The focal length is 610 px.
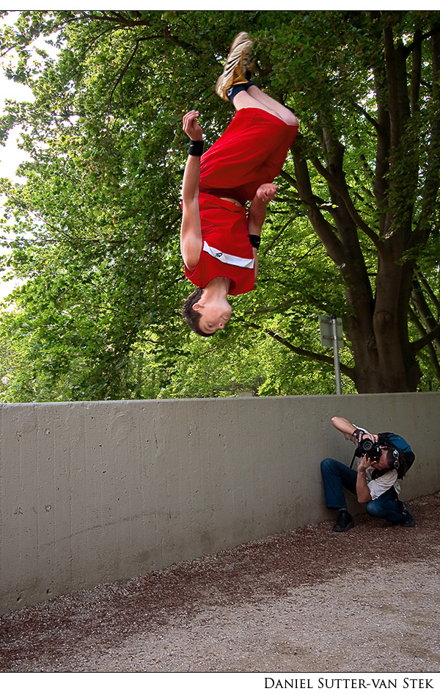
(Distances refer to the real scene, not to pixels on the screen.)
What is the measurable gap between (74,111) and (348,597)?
6.08m

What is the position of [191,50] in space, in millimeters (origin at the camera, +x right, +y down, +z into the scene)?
(-263, -2695, 5574)

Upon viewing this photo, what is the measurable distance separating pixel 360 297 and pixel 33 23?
4.95m

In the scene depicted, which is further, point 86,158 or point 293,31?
point 86,158

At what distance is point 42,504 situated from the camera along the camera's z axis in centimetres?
370

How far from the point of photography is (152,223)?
22.6ft

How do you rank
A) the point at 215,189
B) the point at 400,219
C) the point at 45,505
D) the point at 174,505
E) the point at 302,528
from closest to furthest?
the point at 215,189
the point at 45,505
the point at 174,505
the point at 302,528
the point at 400,219

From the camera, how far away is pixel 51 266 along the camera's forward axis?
8227mm

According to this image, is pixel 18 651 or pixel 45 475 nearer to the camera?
pixel 18 651

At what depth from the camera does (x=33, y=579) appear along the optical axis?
3.60 m

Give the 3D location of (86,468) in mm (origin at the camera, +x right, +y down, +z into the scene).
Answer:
(-862, 784, 3971)

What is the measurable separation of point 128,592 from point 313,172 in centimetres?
835

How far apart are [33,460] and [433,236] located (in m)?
5.87

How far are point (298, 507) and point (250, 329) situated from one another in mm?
5865

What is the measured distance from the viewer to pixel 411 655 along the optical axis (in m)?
2.92

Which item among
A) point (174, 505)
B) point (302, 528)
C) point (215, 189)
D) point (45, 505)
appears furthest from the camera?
point (302, 528)

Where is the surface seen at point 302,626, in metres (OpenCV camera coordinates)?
(0.45, 1.53, 3.37)

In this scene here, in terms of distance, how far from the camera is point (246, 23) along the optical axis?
4977mm

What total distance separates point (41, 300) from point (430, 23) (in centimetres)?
575

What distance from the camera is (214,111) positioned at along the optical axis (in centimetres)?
559

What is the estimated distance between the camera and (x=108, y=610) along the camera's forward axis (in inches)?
142

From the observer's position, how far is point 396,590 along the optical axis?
3.95 m

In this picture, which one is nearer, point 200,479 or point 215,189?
point 215,189
